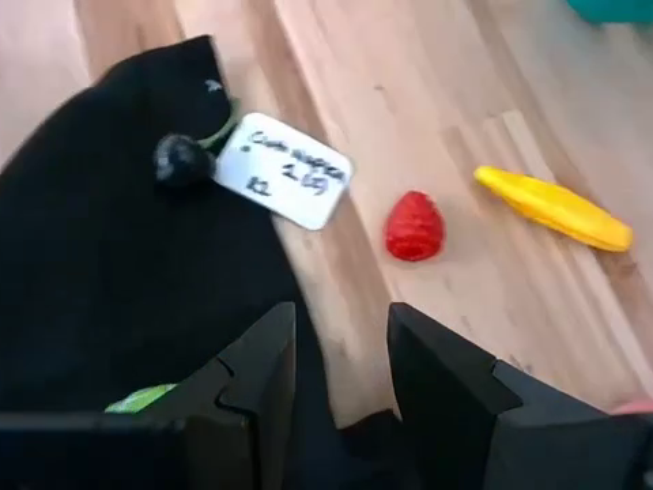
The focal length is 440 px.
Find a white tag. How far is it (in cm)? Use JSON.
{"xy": [282, 169], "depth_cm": 18.1}
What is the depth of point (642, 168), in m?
0.196
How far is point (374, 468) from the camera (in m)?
0.147
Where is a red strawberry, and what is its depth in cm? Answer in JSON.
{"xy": [415, 226], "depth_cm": 16.3}
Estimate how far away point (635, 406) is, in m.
0.167
